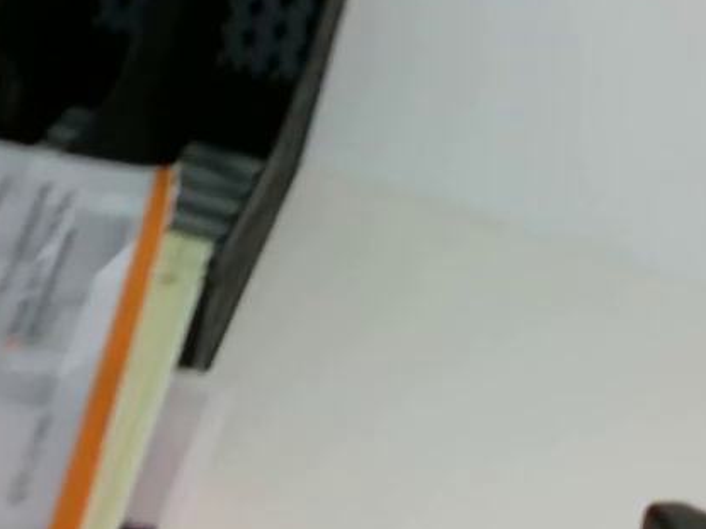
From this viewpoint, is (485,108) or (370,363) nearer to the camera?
(370,363)

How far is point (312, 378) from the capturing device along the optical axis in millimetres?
524

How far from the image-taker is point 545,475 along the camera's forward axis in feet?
1.680

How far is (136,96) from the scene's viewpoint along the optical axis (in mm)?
514

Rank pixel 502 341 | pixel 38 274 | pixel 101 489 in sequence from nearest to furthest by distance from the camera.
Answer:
pixel 101 489, pixel 38 274, pixel 502 341

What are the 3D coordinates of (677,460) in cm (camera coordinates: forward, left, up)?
(54.4, -16.8, -10.2)

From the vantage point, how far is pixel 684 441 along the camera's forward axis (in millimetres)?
557

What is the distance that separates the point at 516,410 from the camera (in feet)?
1.779

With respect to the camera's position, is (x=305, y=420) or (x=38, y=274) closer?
(x=38, y=274)

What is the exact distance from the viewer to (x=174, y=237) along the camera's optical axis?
385 millimetres

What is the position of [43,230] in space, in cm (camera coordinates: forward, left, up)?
(34.5, 10.5, 1.2)

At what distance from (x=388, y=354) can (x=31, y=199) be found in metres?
0.246

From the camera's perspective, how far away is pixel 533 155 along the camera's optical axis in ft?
2.135

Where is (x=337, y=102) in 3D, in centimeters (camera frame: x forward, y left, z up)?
(65.1, 1.0, 10.1)

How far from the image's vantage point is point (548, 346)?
1.933 ft

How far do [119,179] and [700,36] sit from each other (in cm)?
37.0

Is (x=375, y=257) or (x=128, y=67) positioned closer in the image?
(x=128, y=67)

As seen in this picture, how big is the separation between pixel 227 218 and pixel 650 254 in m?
0.274

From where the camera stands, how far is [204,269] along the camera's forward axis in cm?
38.2

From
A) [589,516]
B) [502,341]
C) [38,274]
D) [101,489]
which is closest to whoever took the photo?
[101,489]

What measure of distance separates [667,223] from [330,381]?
0.864 ft

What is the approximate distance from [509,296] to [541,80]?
130 mm

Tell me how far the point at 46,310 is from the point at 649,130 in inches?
16.79
